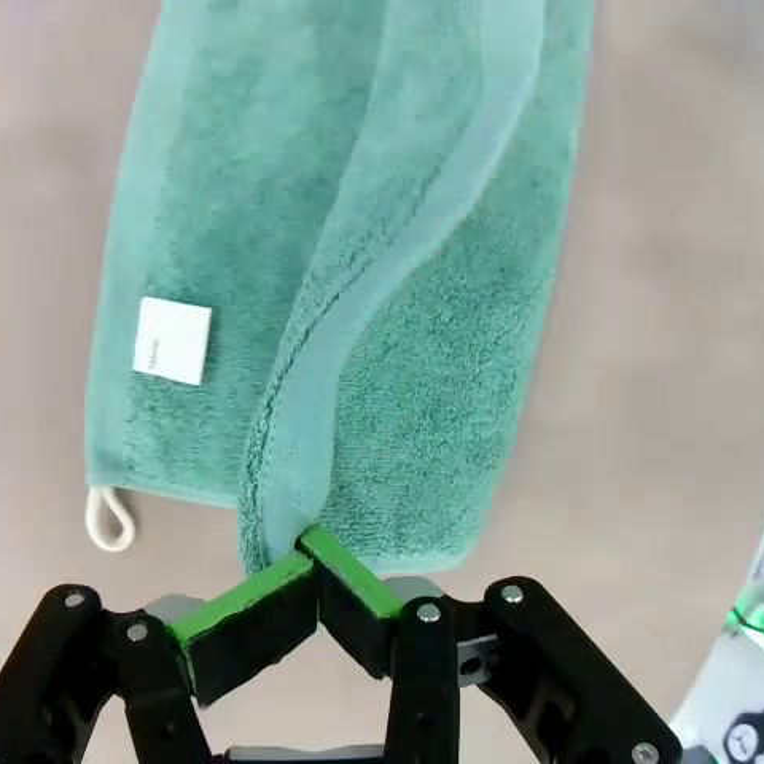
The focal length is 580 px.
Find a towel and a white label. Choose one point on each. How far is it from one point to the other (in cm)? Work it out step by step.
Towel: at (343, 182), depth ≈ 22.2 cm
White label: at (171, 350), depth ≈ 23.5 cm
Difference in the image plane ≈ 9.8 cm
Depth difference = 23.5 - 22.2 = 1.3 cm
Total distance = √(difference in the image plane² + depth difference²) = √(9.8² + 1.3²) = 9.9 cm
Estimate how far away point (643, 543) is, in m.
0.27
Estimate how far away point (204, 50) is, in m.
0.21
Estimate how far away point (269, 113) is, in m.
0.21
